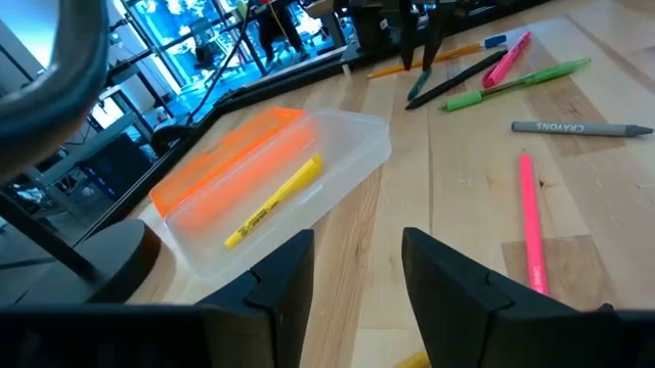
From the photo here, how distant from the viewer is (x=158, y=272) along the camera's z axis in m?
0.339

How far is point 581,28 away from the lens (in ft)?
1.250

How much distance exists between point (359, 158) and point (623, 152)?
18.8 centimetres

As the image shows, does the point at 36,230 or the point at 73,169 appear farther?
the point at 73,169

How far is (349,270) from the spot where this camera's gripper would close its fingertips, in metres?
0.136

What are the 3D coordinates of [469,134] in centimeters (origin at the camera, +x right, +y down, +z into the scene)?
(13.0, -5.0, 30.9)

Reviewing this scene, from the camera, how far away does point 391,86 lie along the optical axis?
1.558 ft

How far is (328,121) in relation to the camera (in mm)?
382

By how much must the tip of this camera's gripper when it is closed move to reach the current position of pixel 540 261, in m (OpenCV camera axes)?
(0.108, 0.022, 0.074)

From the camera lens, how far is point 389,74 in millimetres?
516

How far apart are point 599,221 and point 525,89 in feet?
0.611

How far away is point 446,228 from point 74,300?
0.342 meters

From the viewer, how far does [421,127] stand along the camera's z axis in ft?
1.160

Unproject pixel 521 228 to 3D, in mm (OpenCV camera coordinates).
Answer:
(122, 26, 210)

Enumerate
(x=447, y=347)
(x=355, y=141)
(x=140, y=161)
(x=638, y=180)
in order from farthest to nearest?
(x=140, y=161) > (x=355, y=141) > (x=638, y=180) > (x=447, y=347)

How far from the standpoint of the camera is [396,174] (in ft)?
1.008

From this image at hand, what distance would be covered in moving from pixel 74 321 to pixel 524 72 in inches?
16.75

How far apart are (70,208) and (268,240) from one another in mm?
3524

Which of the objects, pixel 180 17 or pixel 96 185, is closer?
pixel 96 185

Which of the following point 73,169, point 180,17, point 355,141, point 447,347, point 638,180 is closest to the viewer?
point 447,347

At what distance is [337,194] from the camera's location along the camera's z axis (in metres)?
0.297

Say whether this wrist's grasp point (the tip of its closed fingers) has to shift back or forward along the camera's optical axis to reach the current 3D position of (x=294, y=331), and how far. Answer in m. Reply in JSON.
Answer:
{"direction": "back", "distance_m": 0.035}

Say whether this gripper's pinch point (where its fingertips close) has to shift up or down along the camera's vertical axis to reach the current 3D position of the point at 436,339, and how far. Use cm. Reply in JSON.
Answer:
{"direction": "down", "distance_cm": 1.8}

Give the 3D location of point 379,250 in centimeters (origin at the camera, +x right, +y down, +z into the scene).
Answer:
(3.6, 4.6, 24.2)

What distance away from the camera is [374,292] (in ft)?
0.711

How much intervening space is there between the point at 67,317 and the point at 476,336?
6.4cm

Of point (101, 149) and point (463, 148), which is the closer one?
point (463, 148)
